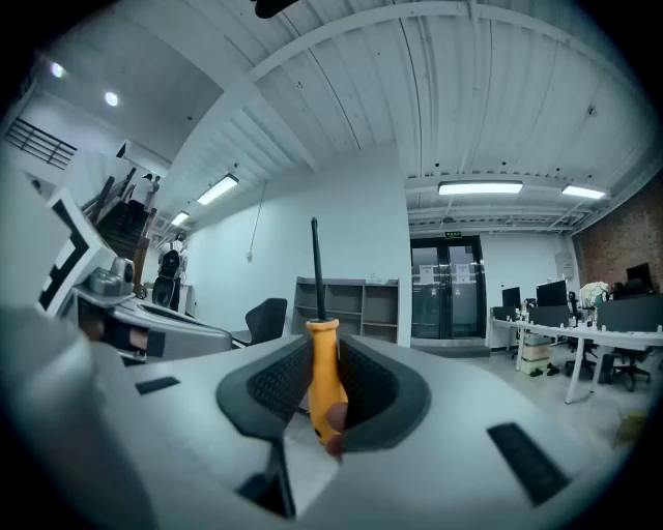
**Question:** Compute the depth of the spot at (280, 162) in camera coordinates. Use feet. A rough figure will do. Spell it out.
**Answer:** Six feet

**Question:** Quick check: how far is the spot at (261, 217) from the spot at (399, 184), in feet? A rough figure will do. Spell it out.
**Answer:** Six feet

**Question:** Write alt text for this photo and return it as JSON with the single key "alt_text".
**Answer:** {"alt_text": "Fisheye view from a gripper in a bright, white-walled office"}

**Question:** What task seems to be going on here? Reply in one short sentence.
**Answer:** A tool is being passed to or held by a gripper, with a fingertip touching it.

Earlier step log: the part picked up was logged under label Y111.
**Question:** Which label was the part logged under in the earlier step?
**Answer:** Label Y111

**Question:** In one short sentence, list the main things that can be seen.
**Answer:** In view are a screwdriver between gripper jaws, a grey shelf unit, a dark chair, glass doors, desks with monitors, a staircase and ceiling lights.

